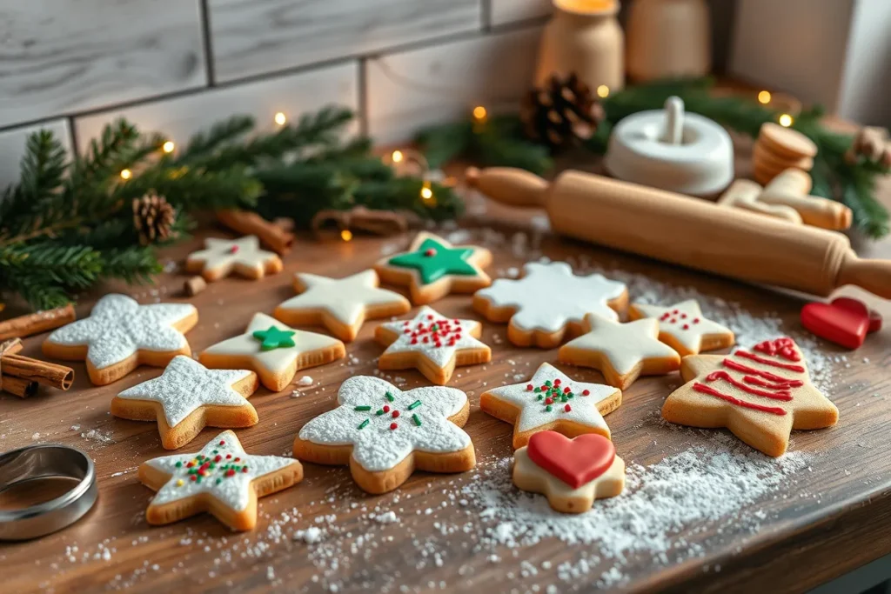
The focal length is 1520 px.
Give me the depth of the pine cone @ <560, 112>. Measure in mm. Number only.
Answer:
1065
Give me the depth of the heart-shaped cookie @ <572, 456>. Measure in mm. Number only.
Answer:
770
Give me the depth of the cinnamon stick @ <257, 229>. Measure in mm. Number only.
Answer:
963
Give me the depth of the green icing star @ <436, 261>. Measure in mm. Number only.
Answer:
925
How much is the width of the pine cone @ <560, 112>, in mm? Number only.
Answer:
58
